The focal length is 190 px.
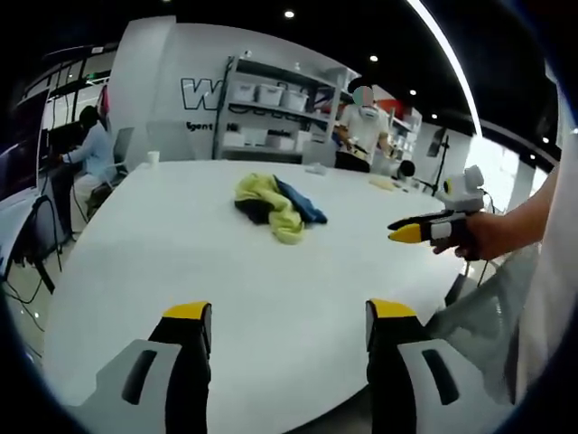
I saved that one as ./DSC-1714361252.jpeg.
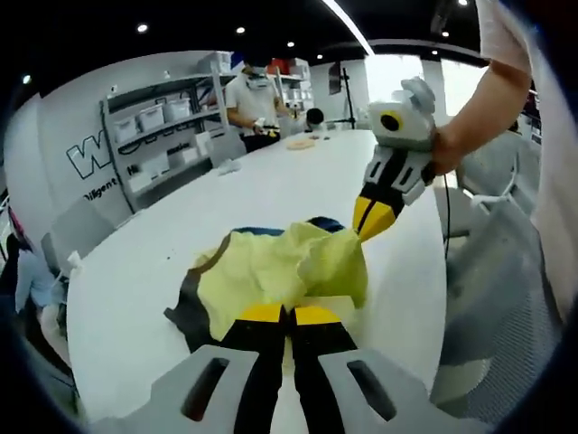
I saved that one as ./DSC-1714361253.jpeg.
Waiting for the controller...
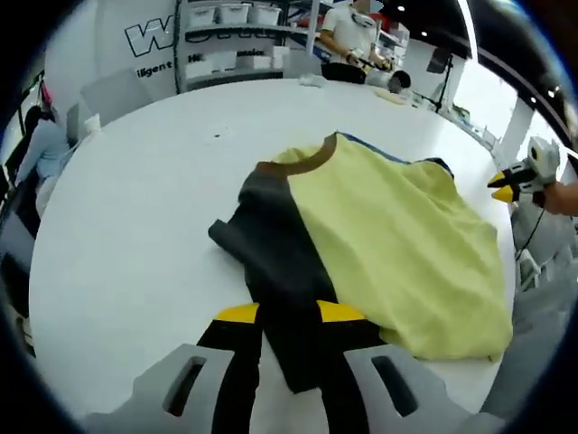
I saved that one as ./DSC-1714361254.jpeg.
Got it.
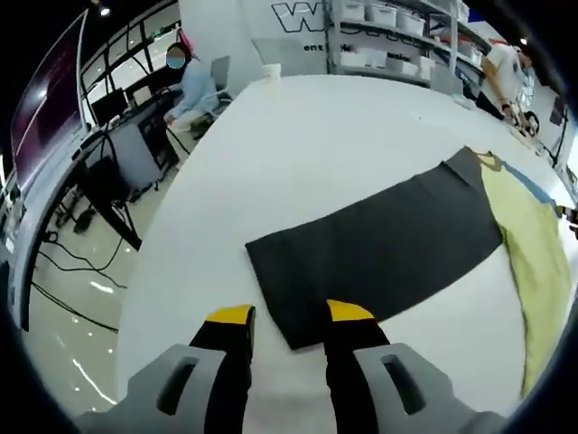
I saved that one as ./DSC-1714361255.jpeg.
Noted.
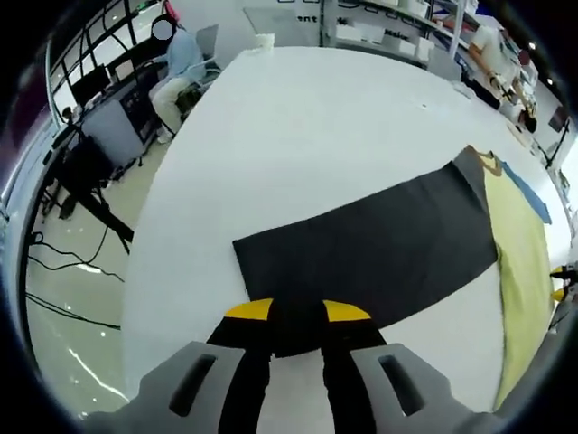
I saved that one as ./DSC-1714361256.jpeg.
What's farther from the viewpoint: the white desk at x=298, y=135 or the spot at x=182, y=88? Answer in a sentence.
When the white desk at x=298, y=135 and the spot at x=182, y=88 are compared by camera distance, the farther is the spot at x=182, y=88.
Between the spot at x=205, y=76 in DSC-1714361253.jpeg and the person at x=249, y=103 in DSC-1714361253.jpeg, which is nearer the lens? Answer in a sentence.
For the person at x=249, y=103 in DSC-1714361253.jpeg versus the spot at x=205, y=76 in DSC-1714361253.jpeg, closer to the camera is the person at x=249, y=103 in DSC-1714361253.jpeg.
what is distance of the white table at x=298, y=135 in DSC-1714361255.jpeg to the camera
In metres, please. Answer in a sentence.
The camera sees the white table at x=298, y=135 in DSC-1714361255.jpeg at a depth of 0.29 m.
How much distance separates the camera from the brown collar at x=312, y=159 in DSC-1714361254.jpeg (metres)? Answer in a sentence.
Seen from the camera, the brown collar at x=312, y=159 in DSC-1714361254.jpeg lies at a depth of 0.23 m.
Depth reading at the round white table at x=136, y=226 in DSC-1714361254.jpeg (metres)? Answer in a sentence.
The round white table at x=136, y=226 in DSC-1714361254.jpeg has a depth from the camera of 0.17 m.
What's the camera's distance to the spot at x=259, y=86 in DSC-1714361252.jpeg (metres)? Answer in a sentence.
The camera is separated from the spot at x=259, y=86 in DSC-1714361252.jpeg by 1.88 m.
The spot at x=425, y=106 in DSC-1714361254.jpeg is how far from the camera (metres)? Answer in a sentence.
The depth of the spot at x=425, y=106 in DSC-1714361254.jpeg is 1.25 m.
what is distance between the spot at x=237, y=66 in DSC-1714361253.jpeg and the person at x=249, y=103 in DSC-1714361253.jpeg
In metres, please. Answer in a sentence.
distance from the spot at x=237, y=66 in DSC-1714361253.jpeg to the person at x=249, y=103 in DSC-1714361253.jpeg is roughly 2.65 m
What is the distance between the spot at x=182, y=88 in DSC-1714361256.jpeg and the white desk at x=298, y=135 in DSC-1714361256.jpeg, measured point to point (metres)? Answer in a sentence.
The direct distance between the spot at x=182, y=88 in DSC-1714361256.jpeg and the white desk at x=298, y=135 in DSC-1714361256.jpeg works out to 1.61 m.
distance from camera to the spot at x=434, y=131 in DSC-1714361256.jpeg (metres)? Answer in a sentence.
Measured from the camera, the spot at x=434, y=131 in DSC-1714361256.jpeg is 0.25 m away.
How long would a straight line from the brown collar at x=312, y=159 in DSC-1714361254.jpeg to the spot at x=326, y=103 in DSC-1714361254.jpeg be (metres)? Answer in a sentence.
The distance separating the brown collar at x=312, y=159 in DSC-1714361254.jpeg and the spot at x=326, y=103 in DSC-1714361254.jpeg is roughly 0.42 m.
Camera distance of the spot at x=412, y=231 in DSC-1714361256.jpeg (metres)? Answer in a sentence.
The spot at x=412, y=231 in DSC-1714361256.jpeg lies at roughly 0.16 m from the camera.
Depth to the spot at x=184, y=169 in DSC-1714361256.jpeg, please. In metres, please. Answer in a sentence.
The distance between the lens and the spot at x=184, y=169 in DSC-1714361256.jpeg is 0.20 m.
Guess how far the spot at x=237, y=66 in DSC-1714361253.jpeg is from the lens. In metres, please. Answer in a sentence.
The depth at the spot at x=237, y=66 in DSC-1714361253.jpeg is 2.81 m.
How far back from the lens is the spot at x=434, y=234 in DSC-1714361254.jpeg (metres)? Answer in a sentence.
The range from the camera to the spot at x=434, y=234 in DSC-1714361254.jpeg is 0.17 m.
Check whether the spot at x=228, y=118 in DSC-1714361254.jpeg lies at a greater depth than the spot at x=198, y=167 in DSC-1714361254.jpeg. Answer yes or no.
yes
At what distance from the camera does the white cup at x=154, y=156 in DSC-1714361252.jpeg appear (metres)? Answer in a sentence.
Seen from the camera, the white cup at x=154, y=156 in DSC-1714361252.jpeg lies at a depth of 0.72 m.
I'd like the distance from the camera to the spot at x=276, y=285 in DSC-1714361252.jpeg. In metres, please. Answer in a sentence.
The range from the camera to the spot at x=276, y=285 in DSC-1714361252.jpeg is 0.30 m.
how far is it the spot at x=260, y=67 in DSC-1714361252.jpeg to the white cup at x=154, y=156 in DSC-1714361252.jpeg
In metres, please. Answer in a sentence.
In the real scene, the spot at x=260, y=67 in DSC-1714361252.jpeg and the white cup at x=154, y=156 in DSC-1714361252.jpeg are separated by 1.96 m, point to point.
